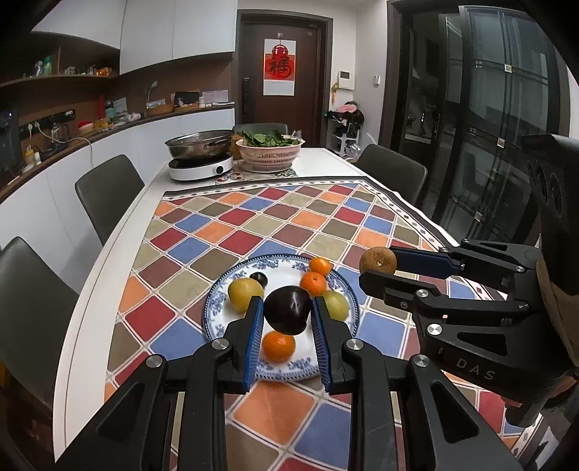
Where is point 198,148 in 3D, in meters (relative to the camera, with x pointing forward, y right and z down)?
(0.637, -0.290, -0.320)

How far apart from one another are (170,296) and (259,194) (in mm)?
397

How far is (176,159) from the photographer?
710 mm

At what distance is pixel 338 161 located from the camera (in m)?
0.950

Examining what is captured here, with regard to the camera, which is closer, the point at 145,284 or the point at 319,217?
the point at 145,284

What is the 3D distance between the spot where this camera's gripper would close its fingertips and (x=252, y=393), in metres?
0.158

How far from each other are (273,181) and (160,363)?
0.692 metres

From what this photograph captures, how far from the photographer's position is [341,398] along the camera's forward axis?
206 millimetres

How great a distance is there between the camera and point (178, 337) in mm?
260

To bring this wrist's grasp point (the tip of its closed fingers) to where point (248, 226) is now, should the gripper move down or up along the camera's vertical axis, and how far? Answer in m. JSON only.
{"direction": "up", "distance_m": 0.078}

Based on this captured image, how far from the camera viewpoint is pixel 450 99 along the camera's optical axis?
38.23 inches

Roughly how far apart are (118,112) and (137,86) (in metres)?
0.309

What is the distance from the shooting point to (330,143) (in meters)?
2.156

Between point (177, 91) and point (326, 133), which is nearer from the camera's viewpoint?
point (177, 91)

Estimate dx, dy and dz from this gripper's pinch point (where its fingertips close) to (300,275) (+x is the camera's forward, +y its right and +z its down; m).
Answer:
(0.229, 0.022, 0.012)

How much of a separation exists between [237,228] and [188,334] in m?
0.265

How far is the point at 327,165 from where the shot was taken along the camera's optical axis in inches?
34.97

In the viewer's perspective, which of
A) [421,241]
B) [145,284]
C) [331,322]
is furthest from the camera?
[421,241]

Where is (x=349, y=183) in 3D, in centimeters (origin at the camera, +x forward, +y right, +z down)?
(72.8, 21.3, -21.7)

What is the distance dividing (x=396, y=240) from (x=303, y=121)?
7.191 feet

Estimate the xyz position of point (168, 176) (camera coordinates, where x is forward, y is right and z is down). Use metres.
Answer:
(0.776, -0.481, -0.283)

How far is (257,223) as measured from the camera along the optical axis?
494 millimetres

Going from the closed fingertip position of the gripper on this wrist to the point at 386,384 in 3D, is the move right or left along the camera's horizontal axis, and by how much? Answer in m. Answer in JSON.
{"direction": "right", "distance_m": 0.032}

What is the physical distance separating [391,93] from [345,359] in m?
2.084

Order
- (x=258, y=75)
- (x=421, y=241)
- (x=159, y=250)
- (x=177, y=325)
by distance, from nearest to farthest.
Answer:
(x=177, y=325) < (x=159, y=250) < (x=421, y=241) < (x=258, y=75)

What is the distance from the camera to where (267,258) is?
37.9cm

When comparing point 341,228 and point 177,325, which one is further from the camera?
point 341,228
